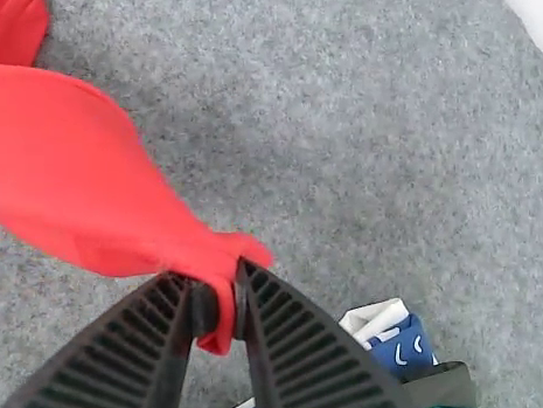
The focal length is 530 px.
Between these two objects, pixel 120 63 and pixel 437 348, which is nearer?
pixel 120 63

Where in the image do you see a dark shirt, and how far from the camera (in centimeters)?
(443, 384), 29.8 centimeters

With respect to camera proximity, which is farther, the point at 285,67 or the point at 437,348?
the point at 437,348

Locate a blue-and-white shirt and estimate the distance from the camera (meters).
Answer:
(390, 333), 0.318 meters

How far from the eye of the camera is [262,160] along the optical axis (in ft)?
1.047

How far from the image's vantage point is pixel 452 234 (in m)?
0.369

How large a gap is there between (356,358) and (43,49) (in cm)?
24.9

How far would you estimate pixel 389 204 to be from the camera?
0.350m

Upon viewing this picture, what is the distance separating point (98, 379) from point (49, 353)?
216mm

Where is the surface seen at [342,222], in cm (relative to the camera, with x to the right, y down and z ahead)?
(4.6, 1.2, 33.8)

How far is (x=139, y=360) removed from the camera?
94 millimetres

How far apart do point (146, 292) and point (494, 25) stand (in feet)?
1.153

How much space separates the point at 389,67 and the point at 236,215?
0.142 meters

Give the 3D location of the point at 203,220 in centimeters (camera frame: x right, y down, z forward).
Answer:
(-4.0, 1.0, 30.8)

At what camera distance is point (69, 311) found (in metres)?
0.284

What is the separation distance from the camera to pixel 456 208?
36.9 centimetres

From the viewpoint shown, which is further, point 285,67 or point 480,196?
point 480,196

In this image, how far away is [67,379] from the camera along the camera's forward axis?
8.7 cm

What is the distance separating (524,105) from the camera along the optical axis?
1.267 ft
